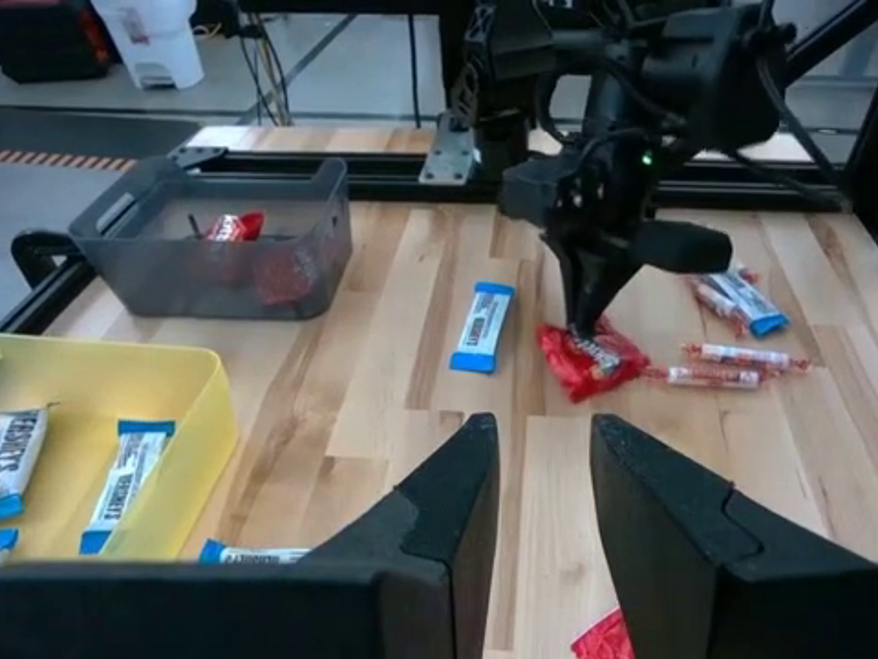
Would the yellow tray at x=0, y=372 remain out ahead of the end effector after it moves 110 mm forward? True or false?
True
I'm aiming for the yellow tray: left or right from here?
Left
